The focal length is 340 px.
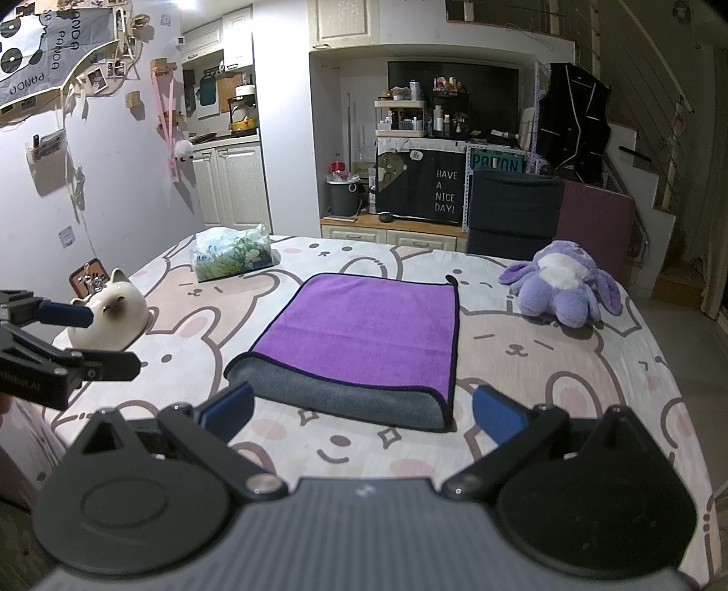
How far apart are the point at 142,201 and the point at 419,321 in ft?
3.687

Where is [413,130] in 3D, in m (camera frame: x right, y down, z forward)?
(0.321, -1.190, 2.037)

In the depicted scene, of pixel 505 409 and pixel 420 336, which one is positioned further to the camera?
pixel 420 336

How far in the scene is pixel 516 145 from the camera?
2040 millimetres

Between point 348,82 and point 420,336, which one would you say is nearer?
point 420,336

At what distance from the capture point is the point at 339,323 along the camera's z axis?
54.9 cm

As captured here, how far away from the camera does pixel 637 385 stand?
1.283 ft

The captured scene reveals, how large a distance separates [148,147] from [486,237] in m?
1.401

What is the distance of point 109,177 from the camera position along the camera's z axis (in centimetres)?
85.4

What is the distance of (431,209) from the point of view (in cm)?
227.3

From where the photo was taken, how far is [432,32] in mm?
1486

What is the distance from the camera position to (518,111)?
1979mm

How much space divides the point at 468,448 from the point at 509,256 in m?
1.173

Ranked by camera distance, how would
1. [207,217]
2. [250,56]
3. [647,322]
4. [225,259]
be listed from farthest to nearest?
[207,217] > [250,56] > [647,322] > [225,259]

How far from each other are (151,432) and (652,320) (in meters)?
2.644

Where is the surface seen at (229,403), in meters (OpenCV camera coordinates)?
(-0.047, 0.033, 0.108)

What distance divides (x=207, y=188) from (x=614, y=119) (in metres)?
3.170

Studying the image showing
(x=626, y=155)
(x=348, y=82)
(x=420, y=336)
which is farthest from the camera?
(x=348, y=82)

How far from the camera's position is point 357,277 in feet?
2.214

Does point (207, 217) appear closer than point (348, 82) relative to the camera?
No

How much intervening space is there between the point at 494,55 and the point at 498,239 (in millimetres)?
1407

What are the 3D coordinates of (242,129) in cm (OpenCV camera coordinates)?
(-95.6, -138.7, 224.2)

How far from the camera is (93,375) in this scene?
146 millimetres
